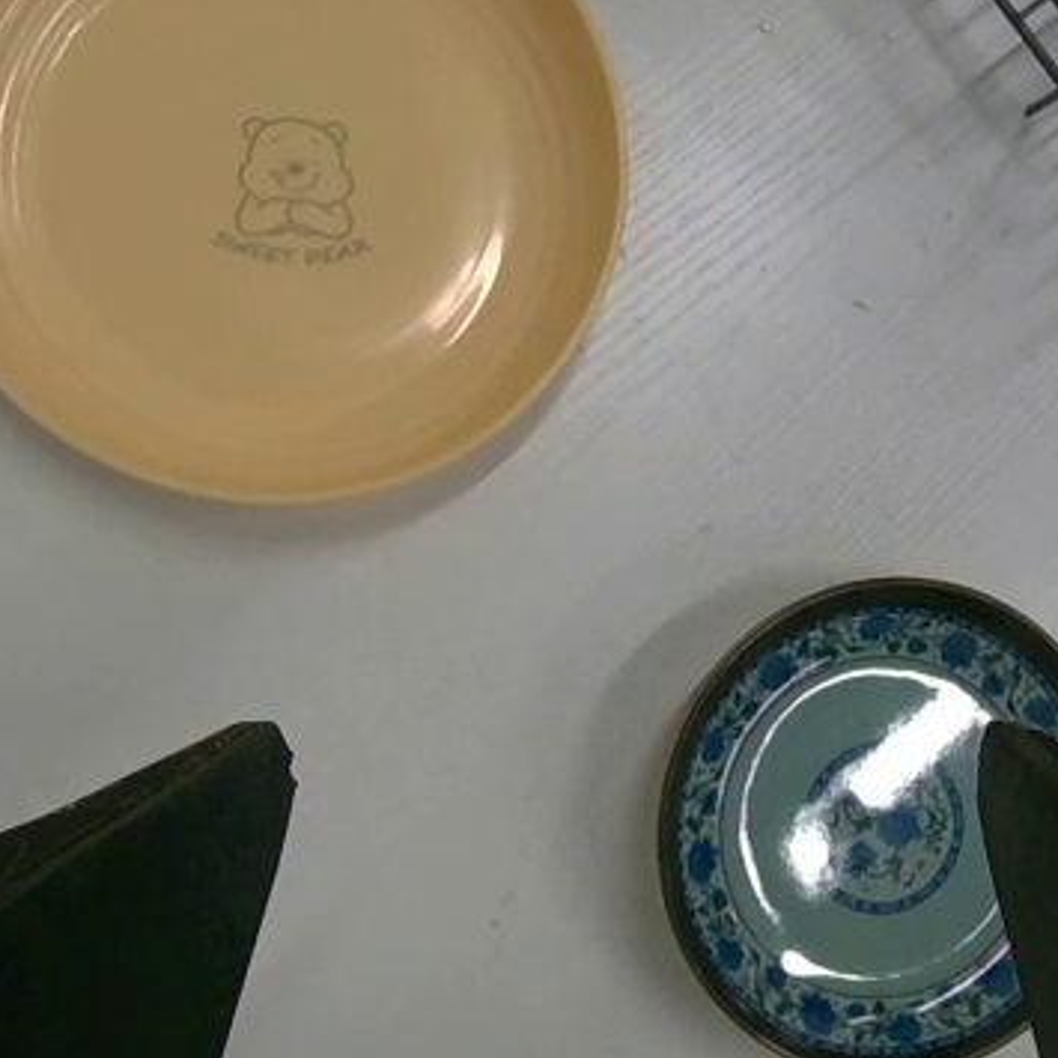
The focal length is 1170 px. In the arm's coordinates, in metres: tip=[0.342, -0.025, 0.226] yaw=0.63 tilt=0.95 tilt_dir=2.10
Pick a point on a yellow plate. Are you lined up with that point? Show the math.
Yellow plate: pixel (260, 165)
Going straight down, the gripper lands at: (557, 712)
Offset right in the picture ≈ -0.089 m
Offset up in the picture ≈ 0.163 m
Picture right, in the arm's axes = (cos(yaw), sin(yaw)) = (cos(0.63), sin(0.63)) = (0.808, 0.589)
Picture up, in the arm's axes = (-sin(yaw), cos(yaw)) = (-0.589, 0.808)
Move = offset right · picture right + offset up · picture up = -0.089 · (0.808, 0.589) + 0.163 · (-0.589, 0.808) = (-0.168, 0.079) m
Target = tip + move = (0.342, -0.025) + (-0.168, 0.079) = (0.174, 0.054) m
Distance to move = √((-0.168)² + 0.079²) = 0.186 m
Lined up (within 0.02 m)? 0.186 ≥ 0.02, so no
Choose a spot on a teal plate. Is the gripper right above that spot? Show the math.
Teal plate: pixel (830, 895)
Going straight down, the gripper lands at: (557, 712)
Offset right in the picture ≈ 0.083 m
Offset up in the picture ≈ -0.056 m
Picture right, in the arm's axes = (cos(yaw), sin(yaw)) = (cos(0.63), sin(0.63)) = (0.808, 0.589)
Picture up, in the arm's axes = (-sin(yaw), cos(yaw)) = (-0.589, 0.808)
Move = offset right · picture right + offset up · picture up = 0.083 · (0.808, 0.589) + (-0.056) · (-0.589, 0.808) = (0.100, 0.004) m
Target = tip + move = (0.342, -0.025) + (0.100, 0.004) = (0.442, -0.021) m
Distance to move = √(0.100² + 0.004²) = 0.100 m
Lined up (within 0.02 m)? 0.100 ≥ 0.02, so no
